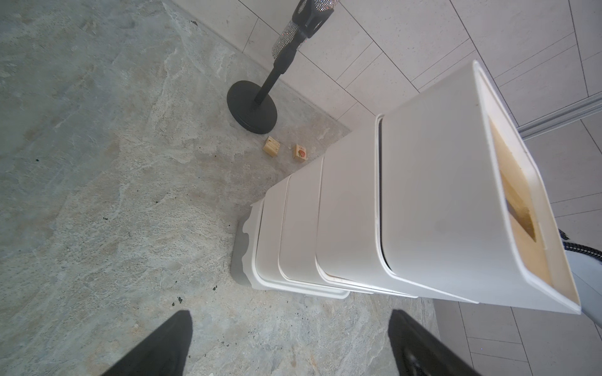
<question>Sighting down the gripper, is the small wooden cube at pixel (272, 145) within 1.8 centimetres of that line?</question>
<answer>no</answer>
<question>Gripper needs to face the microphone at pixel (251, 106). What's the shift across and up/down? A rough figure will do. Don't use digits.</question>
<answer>left by eight centimetres; up by five centimetres</answer>
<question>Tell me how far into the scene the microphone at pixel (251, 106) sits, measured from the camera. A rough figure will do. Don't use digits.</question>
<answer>forty-three centimetres</answer>
